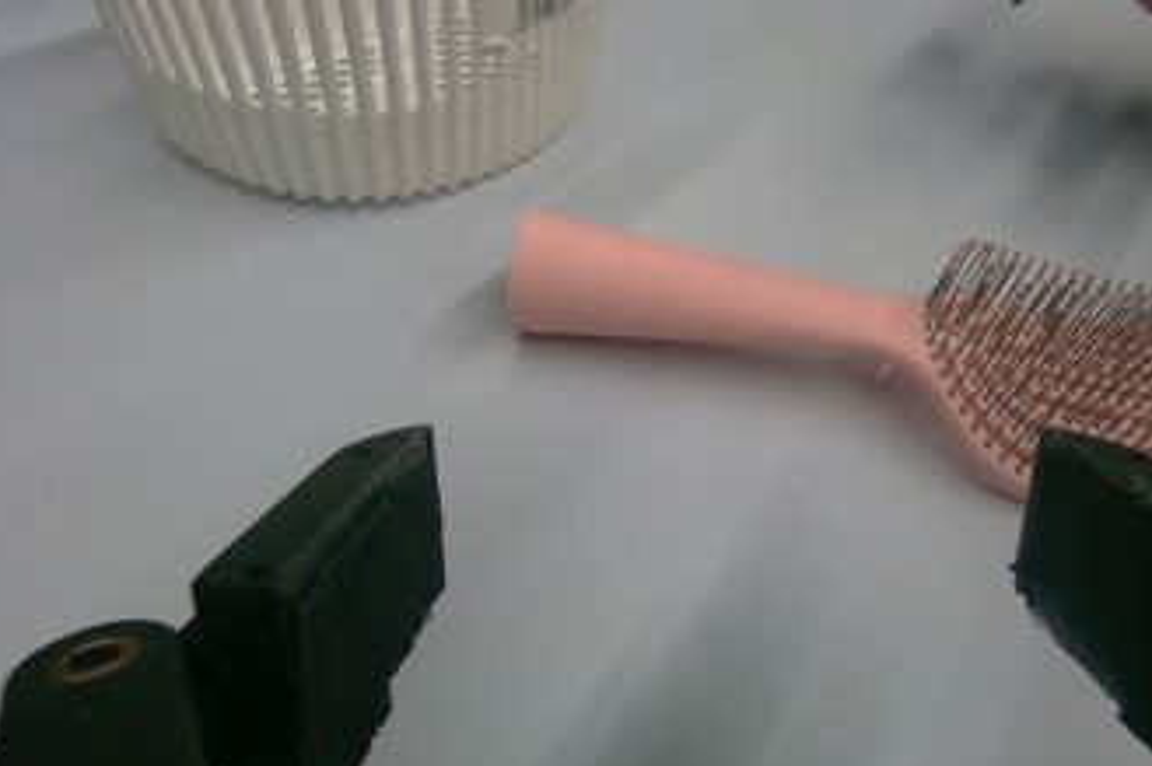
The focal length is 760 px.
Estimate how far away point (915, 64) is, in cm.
34.1
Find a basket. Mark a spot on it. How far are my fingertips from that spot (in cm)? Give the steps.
Where the fingertips would meet: at (729, 470), depth ≈ 11.4 cm
Basket: at (351, 89), depth ≈ 19.4 cm
Ahead = object depth - fingertip depth = 19.4 - 11.4 = 8.0 cm
Right of the fingertips ≈ -9.0 cm
Down from the fingertips ≈ -9.3 cm
Total distance = √(ahead² + right² + down²) = √(8.0² + (-9.0)² + (-9.3)²) = 15.2 cm
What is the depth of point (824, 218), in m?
0.256
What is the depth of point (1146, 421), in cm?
20.0
